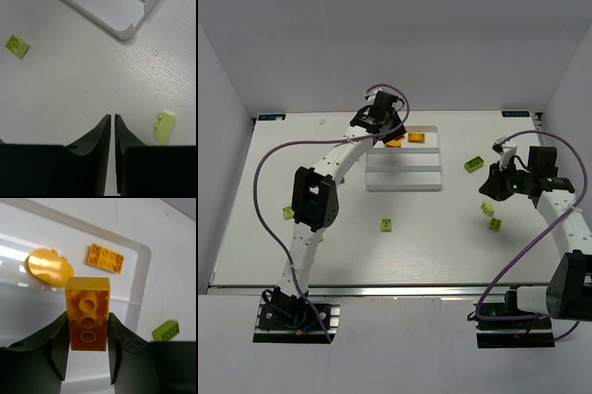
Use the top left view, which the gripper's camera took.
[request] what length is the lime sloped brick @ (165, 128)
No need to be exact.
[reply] About 4 cm
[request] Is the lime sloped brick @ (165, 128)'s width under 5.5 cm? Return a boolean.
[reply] True
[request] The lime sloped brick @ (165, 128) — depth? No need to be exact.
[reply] About 24 cm
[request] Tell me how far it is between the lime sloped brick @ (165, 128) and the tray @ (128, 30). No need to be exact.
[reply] About 17 cm
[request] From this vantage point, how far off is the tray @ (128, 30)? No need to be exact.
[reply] About 26 cm
